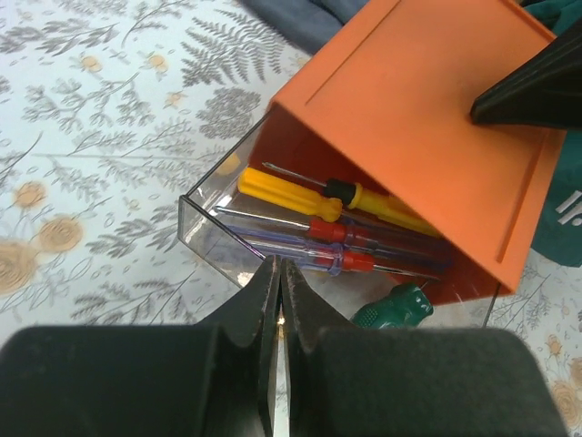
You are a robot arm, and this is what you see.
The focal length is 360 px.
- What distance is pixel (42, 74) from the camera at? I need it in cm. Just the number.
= 29.9
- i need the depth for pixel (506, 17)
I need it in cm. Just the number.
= 27.5
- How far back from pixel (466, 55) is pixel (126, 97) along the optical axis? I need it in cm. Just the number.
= 7.3
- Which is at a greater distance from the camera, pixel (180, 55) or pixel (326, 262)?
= pixel (180, 55)
